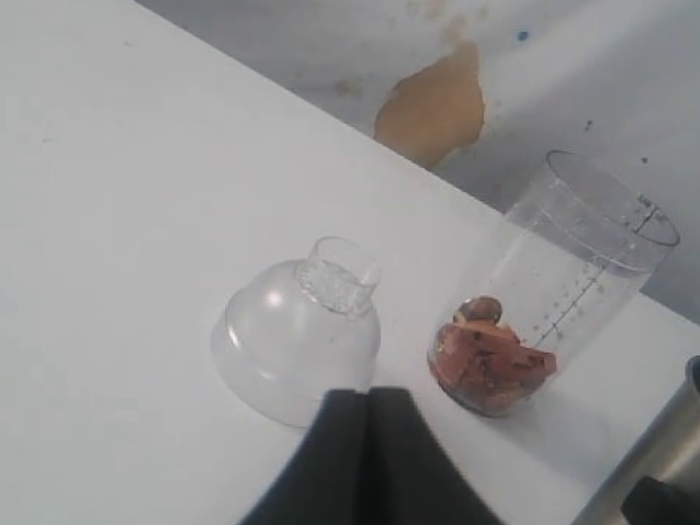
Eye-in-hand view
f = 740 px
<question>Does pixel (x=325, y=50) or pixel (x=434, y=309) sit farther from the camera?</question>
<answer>Pixel (x=325, y=50).</answer>
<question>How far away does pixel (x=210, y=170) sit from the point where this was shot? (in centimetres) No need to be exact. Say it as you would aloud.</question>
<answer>Fifty-five centimetres.</answer>
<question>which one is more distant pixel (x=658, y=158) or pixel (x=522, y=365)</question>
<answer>Pixel (x=658, y=158).</answer>
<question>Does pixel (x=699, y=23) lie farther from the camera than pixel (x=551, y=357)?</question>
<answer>Yes.</answer>
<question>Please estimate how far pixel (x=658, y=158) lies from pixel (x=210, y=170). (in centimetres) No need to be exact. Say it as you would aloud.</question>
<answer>Fifty-two centimetres.</answer>
